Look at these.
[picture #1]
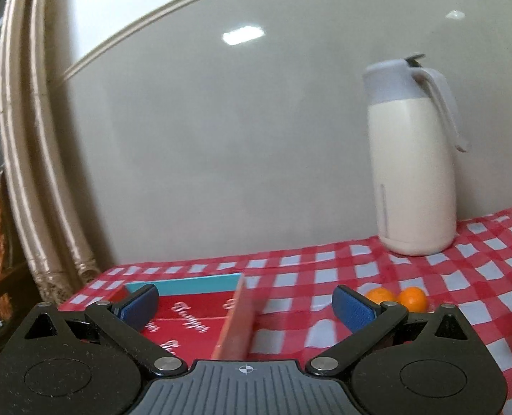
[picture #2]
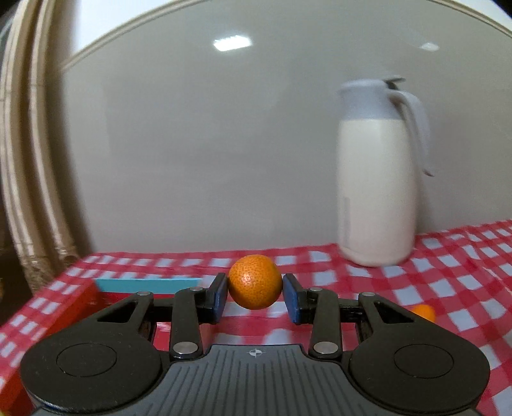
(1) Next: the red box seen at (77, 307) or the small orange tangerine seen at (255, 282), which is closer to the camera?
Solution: small orange tangerine
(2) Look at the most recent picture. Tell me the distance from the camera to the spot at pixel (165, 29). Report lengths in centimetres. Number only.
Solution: 35.5
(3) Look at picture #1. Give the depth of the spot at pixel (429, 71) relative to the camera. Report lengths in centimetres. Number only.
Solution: 23.4
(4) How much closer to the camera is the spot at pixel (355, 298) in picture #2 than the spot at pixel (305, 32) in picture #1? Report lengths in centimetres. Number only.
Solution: 13.1
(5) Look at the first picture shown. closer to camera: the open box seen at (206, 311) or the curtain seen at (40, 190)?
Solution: open box
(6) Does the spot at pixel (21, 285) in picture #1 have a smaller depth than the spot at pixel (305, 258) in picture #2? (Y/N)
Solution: N
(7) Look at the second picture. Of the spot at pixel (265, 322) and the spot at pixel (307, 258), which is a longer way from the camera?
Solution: spot at pixel (307, 258)
